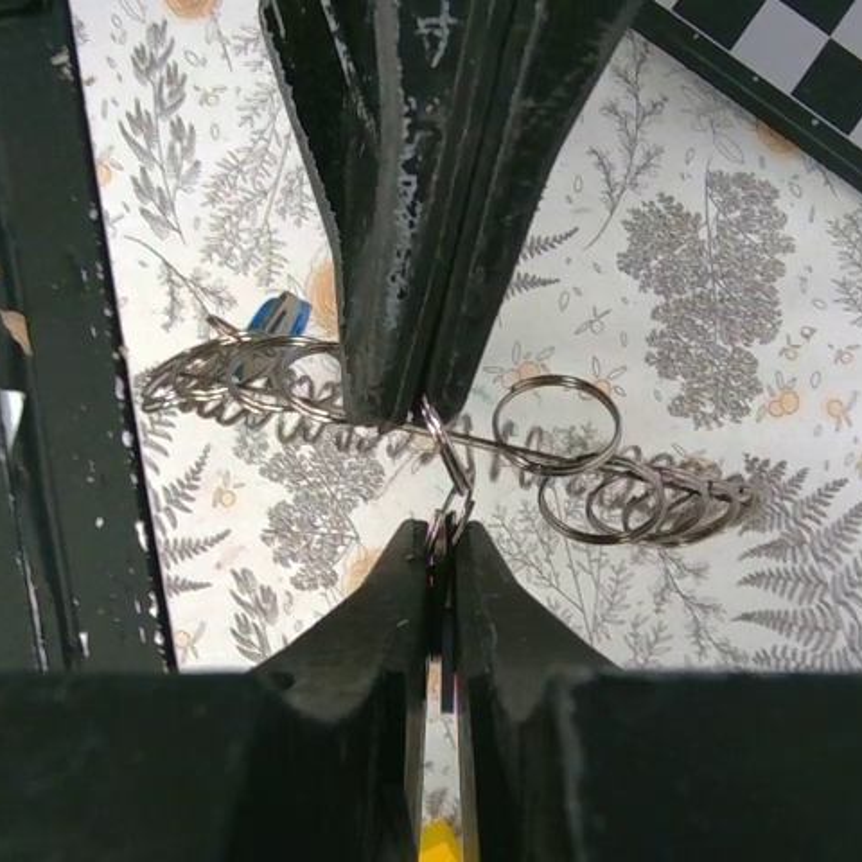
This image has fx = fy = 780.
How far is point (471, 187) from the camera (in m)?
0.097
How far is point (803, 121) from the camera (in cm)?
37.6
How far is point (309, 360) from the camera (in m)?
0.388
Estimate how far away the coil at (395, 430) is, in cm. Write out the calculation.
True size ≈ 31.0 cm
Edges: (139, 389), (750, 489)
Size in pixels = √((750 − 139)² + (489 − 389)²) = 619 px
Depth = focal length × true size / size in pixels = 780 × 31.0 / 619 = 39.1 cm
